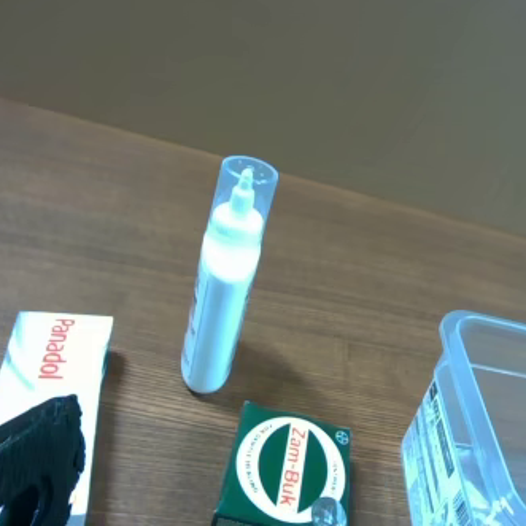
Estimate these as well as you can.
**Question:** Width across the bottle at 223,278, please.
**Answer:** 3.0cm

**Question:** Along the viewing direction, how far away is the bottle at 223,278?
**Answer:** 26.2cm

